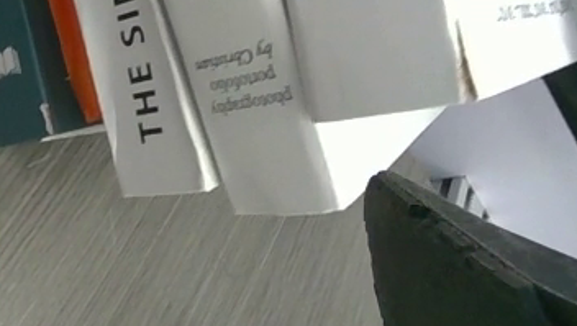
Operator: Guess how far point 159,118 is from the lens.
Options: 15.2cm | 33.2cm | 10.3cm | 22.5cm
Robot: 22.5cm
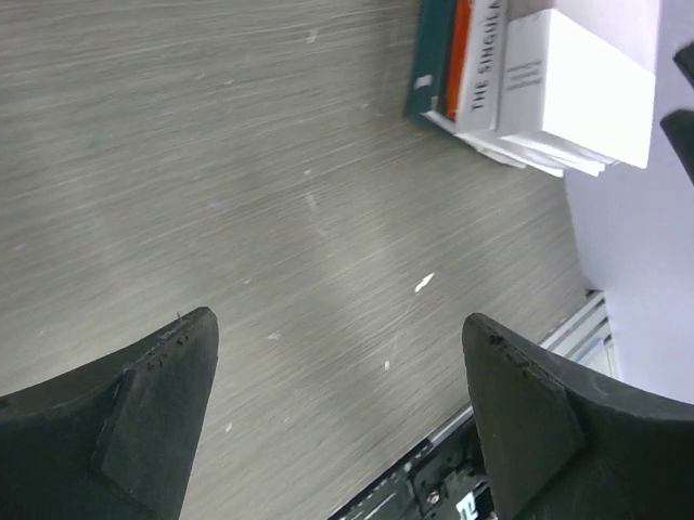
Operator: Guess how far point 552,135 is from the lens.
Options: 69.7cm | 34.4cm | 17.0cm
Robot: 34.4cm
